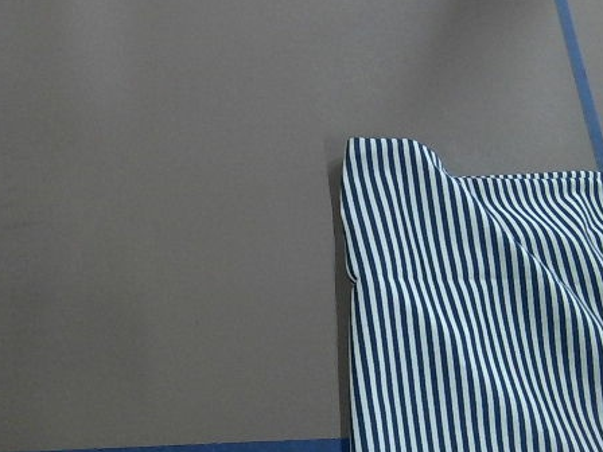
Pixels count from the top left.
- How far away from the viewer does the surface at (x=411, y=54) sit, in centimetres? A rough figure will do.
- about 42 centimetres
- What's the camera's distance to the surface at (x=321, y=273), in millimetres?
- about 347 millimetres
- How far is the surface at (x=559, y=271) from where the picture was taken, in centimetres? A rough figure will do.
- about 37 centimetres
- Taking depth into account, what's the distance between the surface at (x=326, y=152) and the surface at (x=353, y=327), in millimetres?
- about 108 millimetres
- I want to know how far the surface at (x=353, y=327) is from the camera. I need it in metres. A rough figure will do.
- about 0.34 metres
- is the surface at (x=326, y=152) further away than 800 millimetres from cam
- nope
